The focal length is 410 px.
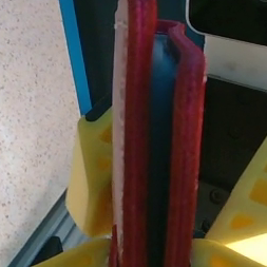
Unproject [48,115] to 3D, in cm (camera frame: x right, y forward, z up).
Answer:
(-11.5, 56.6, 2.5)

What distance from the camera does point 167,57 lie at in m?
0.064

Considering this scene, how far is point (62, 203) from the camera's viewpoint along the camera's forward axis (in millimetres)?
600

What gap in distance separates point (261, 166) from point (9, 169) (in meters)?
0.399

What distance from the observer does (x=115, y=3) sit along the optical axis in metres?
0.639

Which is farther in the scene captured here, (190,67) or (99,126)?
(99,126)

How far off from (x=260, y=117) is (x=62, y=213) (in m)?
0.467

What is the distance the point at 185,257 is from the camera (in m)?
0.063

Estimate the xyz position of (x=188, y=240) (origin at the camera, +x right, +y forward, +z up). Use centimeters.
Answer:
(0.8, 6.3, -1.6)

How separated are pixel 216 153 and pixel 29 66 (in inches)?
15.50

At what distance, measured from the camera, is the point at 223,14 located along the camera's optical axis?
6.26 inches

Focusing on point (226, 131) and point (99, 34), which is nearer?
point (226, 131)

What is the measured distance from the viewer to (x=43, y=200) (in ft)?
1.825

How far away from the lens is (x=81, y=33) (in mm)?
675

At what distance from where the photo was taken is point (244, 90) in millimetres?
165

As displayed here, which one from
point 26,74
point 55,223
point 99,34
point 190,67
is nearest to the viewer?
point 190,67
